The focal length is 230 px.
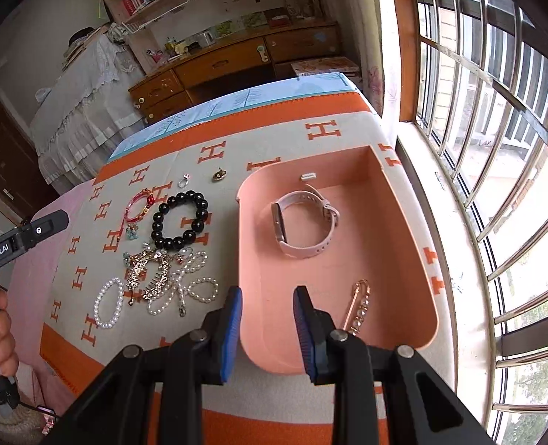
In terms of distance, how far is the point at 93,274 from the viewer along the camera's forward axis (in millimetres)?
274

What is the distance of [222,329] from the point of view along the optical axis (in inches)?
3.16

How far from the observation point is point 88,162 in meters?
1.250

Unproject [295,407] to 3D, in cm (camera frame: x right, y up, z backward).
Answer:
(1.9, -14.3, -13.1)

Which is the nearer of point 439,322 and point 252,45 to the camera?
point 439,322

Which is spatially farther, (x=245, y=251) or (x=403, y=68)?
(x=403, y=68)

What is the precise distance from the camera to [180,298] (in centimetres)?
21.3

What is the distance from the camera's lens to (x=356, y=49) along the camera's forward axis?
2.329ft

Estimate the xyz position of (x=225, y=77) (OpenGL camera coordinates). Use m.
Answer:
(-0.270, 0.834, -1.076)

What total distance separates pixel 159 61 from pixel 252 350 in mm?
1743

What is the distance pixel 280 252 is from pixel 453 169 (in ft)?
2.311

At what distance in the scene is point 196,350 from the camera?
0.066m

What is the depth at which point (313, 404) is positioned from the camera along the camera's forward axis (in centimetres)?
13.0

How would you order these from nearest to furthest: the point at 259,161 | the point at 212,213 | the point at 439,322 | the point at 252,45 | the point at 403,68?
1. the point at 439,322
2. the point at 212,213
3. the point at 259,161
4. the point at 403,68
5. the point at 252,45

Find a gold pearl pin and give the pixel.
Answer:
(358, 304)

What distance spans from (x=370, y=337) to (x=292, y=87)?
46.4cm

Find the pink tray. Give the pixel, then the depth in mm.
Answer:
[252,245], 197 mm

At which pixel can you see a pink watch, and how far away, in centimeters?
(302, 222), 22.0 centimeters

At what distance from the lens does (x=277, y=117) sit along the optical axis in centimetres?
35.3

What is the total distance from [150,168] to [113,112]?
44.76 inches
